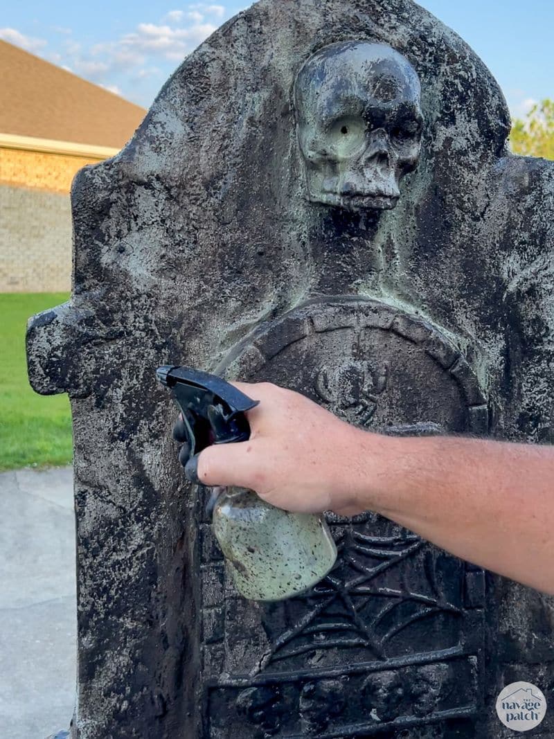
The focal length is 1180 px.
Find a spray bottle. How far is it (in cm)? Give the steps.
Location: (241, 512)
Endpoints: (183, 368), (298, 594)
Apparent size = sqrt((298 - 183)**2 + (594 - 368)**2) = 254 px
Actual size ~ 17.1 cm
Depth = focal length * actual size / apparent size = 1180 * 17.1 / 254 = 79.4 cm
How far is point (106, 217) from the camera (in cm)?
90.5
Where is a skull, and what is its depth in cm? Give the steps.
Location: (357, 124)
Endpoints: (357, 41), (357, 210)
Apparent size = 210 - 41 = 169 px
Actual size ~ 12.5 cm
Depth = focal length * actual size / apparent size = 1180 * 12.5 / 169 = 87.3 cm
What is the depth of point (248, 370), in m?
0.90
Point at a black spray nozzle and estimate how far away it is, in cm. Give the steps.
Location: (208, 406)
Endpoints: (162, 366), (244, 440)
Apparent size = sqrt((244 - 162)**2 + (440 - 366)**2) = 110 px
Actual size ~ 7.3 cm
Depth = focal length * actual size / apparent size = 1180 * 7.3 / 110 = 78.3 cm
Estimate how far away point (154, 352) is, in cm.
92.5
